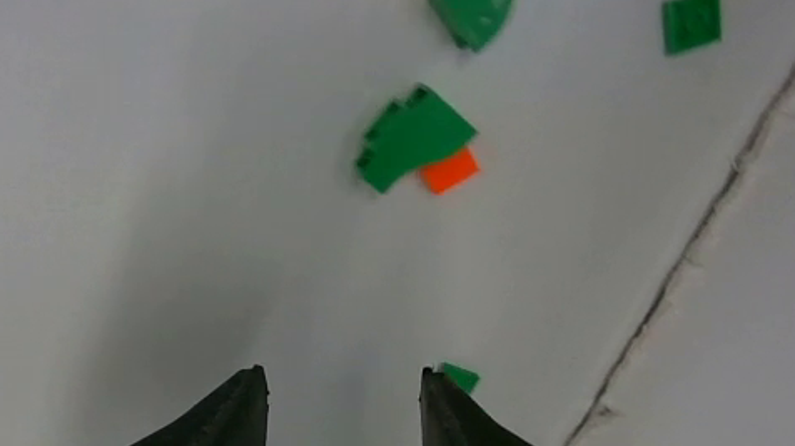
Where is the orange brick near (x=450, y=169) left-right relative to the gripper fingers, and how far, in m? right by 0.032 metres
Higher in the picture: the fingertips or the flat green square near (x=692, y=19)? the flat green square near (x=692, y=19)
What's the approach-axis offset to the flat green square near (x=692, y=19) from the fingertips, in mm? 109 millimetres
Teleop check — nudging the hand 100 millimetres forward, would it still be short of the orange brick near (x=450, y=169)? nope
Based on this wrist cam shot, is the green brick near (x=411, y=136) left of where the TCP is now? nope
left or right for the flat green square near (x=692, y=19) right
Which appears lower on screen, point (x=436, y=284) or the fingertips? the fingertips
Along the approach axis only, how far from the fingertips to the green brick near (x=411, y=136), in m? 0.074 metres
